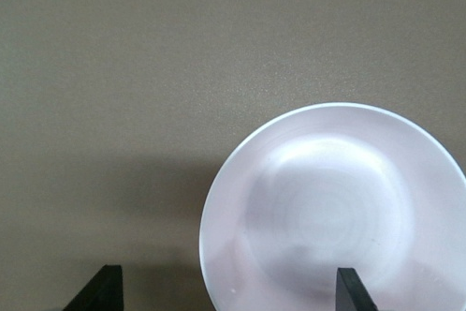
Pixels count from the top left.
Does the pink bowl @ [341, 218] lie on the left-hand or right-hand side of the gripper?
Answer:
right
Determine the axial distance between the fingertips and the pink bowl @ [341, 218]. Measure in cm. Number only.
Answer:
2.9
